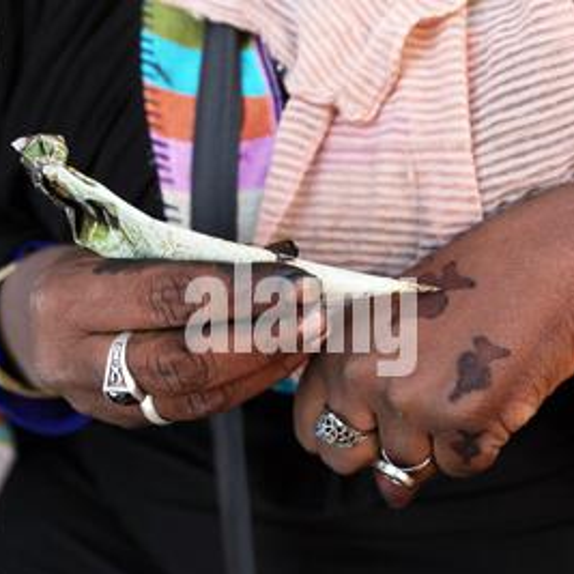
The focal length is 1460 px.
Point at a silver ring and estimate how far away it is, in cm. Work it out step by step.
Location: (121, 375)
Opposite edges: (117, 336), (123, 405)
Size in the image = √((123 − 117)² + (405 − 336)²) = 69 px
True size ≈ 2.2 cm
Depth = focal length × true size / size in the image = 1460 × 2.2 / 69 = 46.6 cm
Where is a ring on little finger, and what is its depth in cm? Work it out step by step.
Location: (398, 471)
Opposite edges: (372, 465), (424, 469)
Size in the image = √((424 − 372)² + (469 − 465)²) = 52 px
True size ≈ 1.8 cm
Depth = focal length × true size / size in the image = 1460 × 1.8 / 52 = 50.5 cm
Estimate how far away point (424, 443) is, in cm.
48.9
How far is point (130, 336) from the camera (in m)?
0.469
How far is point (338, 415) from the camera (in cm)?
49.6
